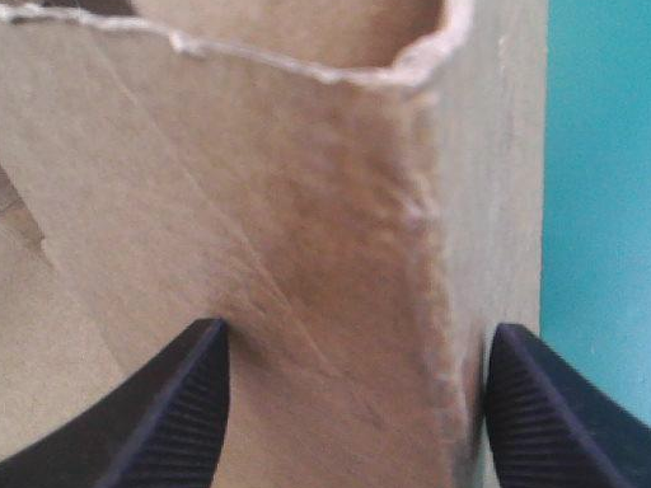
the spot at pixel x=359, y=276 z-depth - 0.090 m
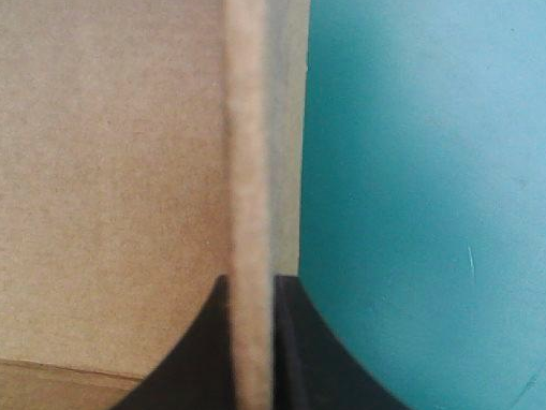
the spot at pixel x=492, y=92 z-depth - 0.220 m
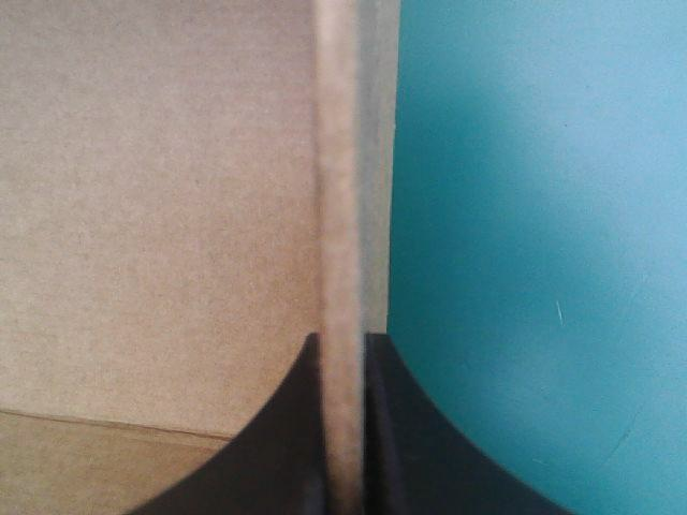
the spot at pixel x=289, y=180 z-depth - 0.169 m
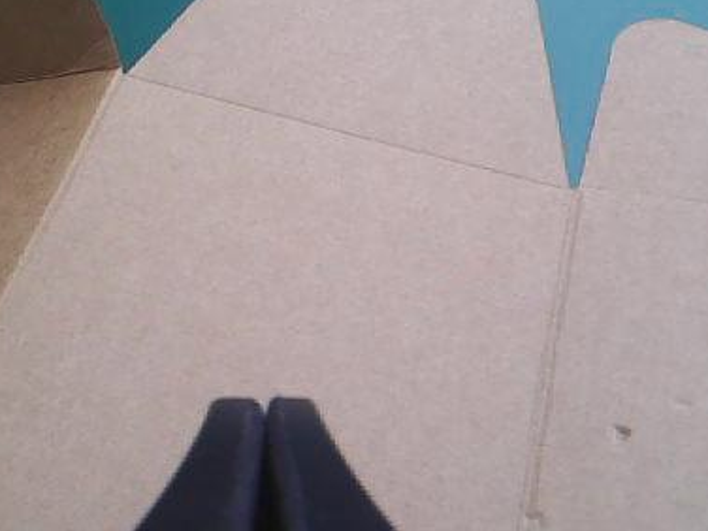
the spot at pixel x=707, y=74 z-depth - 0.383 m
